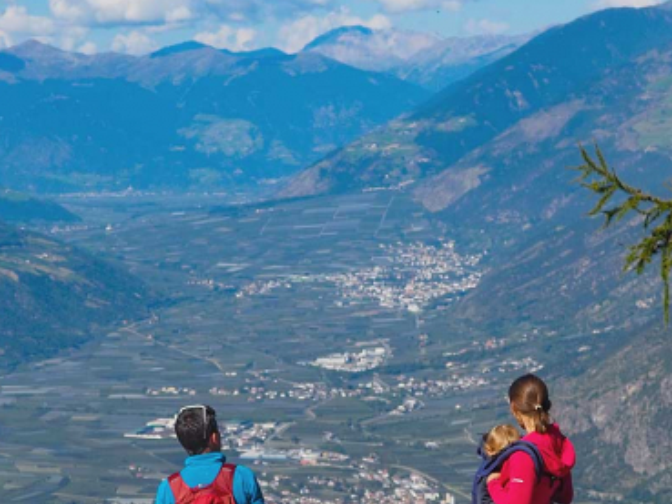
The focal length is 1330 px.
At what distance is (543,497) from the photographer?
297 inches

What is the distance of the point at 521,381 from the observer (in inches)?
305

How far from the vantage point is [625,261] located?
29.3 ft

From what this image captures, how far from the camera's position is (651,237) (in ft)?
27.4

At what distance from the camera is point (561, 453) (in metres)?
7.70

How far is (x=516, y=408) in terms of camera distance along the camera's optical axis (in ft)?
25.0

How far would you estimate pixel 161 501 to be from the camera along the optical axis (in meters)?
7.52

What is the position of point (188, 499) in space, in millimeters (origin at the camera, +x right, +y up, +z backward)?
(-828, -1391, -7409)

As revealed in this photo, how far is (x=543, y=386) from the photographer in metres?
7.56

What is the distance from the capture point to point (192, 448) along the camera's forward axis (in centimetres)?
755
